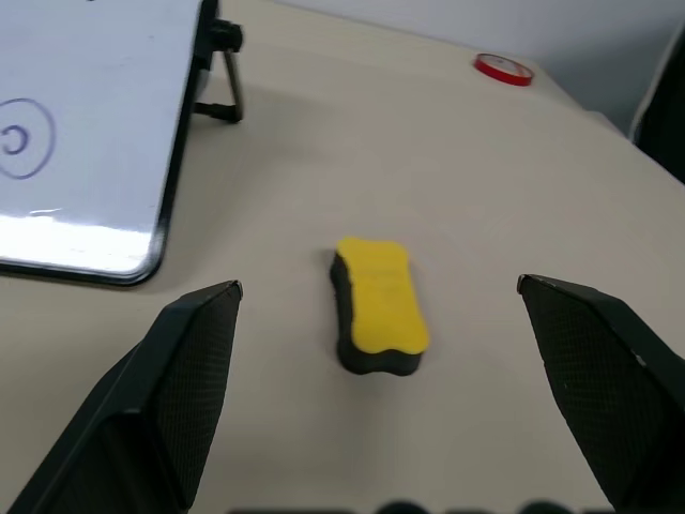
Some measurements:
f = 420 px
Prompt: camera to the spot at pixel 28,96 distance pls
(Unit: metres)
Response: 0.180 meters

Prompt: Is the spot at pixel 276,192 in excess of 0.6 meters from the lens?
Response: No

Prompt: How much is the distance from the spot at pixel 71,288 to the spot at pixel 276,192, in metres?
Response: 0.120 meters

